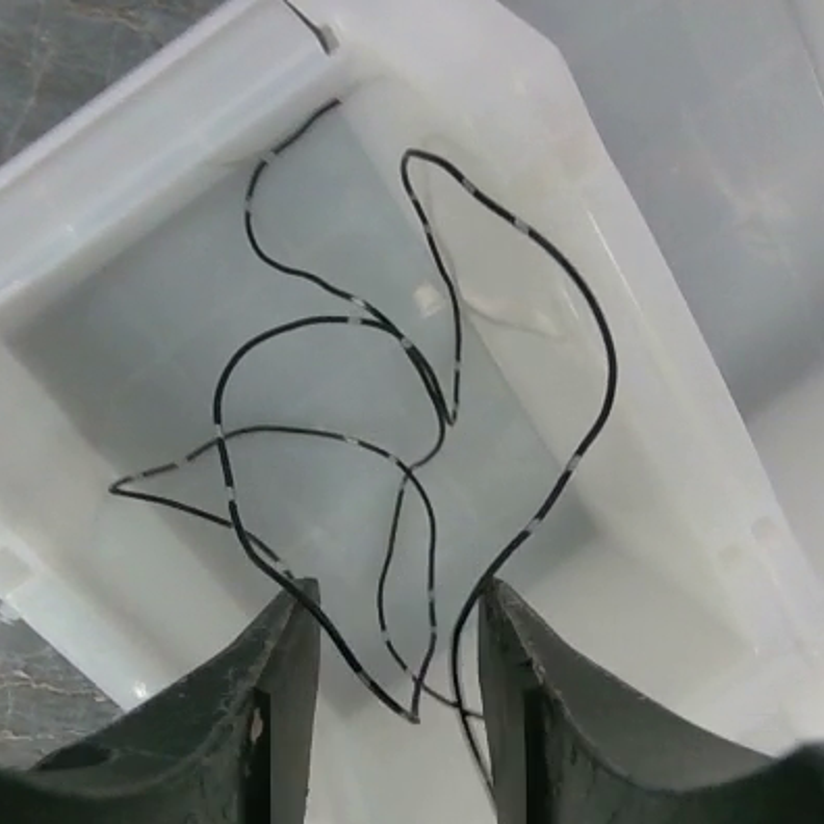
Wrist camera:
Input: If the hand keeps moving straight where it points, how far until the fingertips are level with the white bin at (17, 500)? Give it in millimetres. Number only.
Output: 11
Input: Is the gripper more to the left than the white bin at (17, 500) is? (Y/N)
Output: N.
